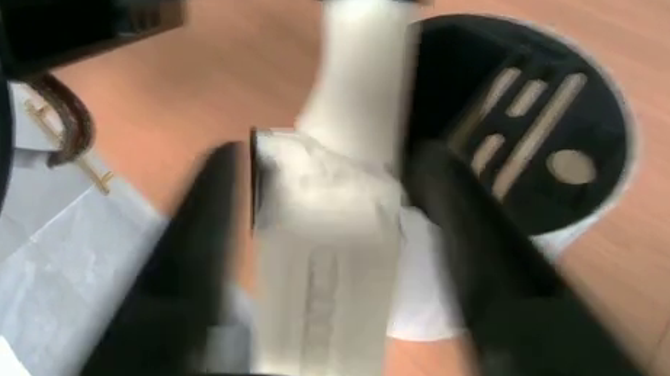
From the camera's viewpoint, the closer of point (67,246) and the lid seen at (538,135) is the lid seen at (538,135).
In the real scene, point (646,144) and the lid seen at (538,135) are separated by thirty-one centimetres, point to point.
From point (29,298) to point (67,246) it is sixteen centimetres.
For point (29,298) versus point (547,115), closer to the camera is point (547,115).
The range from the camera to point (69,280) is one hundred twenty-one centimetres.
Point (166,124) lies at roughly fifty centimetres from the camera.
The straight-line distance between point (166,124) and point (176,135) is two centimetres.
